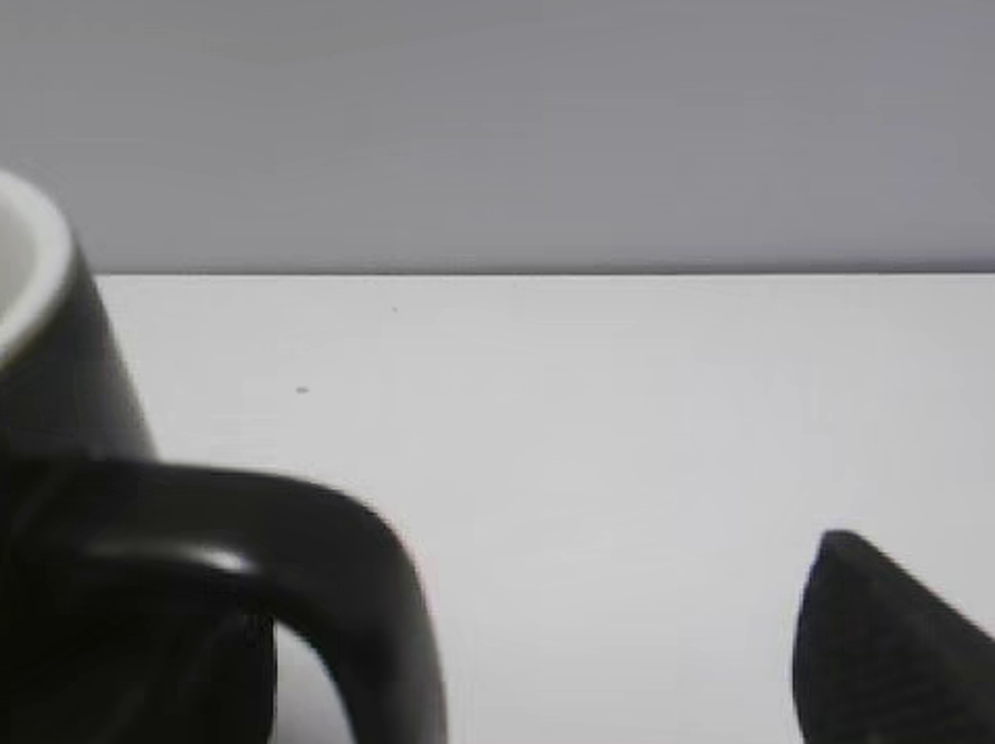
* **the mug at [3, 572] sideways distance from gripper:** 4.2 cm left
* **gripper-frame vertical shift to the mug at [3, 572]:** 2.9 cm up
